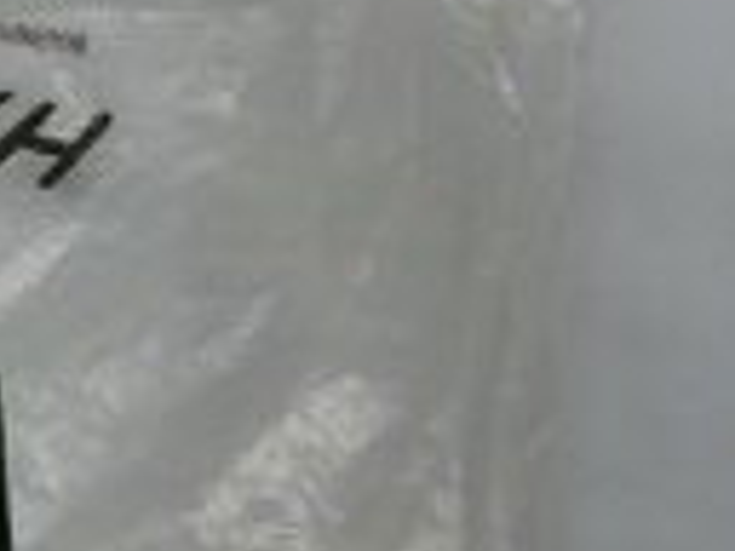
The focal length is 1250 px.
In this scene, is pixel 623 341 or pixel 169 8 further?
pixel 169 8

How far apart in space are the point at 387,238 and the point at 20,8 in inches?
3.03

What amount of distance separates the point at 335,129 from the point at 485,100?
0.074 ft

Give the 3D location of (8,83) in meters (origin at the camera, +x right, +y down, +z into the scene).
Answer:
(-0.056, -0.030, 0.194)

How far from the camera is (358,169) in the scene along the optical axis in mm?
180

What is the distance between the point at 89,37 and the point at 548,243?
80 mm

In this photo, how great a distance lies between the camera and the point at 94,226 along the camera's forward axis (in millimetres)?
174

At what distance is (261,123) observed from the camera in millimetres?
186

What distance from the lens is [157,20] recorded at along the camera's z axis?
200mm

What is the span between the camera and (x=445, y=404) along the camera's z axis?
155mm

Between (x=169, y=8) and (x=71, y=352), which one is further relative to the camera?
(x=169, y=8)

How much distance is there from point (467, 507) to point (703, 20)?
0.09 metres

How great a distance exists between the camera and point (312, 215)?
0.17 meters

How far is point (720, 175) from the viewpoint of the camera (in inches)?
7.08

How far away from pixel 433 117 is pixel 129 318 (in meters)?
0.06

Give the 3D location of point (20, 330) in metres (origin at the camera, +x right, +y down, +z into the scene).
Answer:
(-0.046, 0.007, 0.163)

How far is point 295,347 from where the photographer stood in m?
0.16

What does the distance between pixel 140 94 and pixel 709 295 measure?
3.44 inches

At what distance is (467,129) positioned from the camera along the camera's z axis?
18.5cm

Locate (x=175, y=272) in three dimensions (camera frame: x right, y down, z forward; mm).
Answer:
(-26, 0, 169)
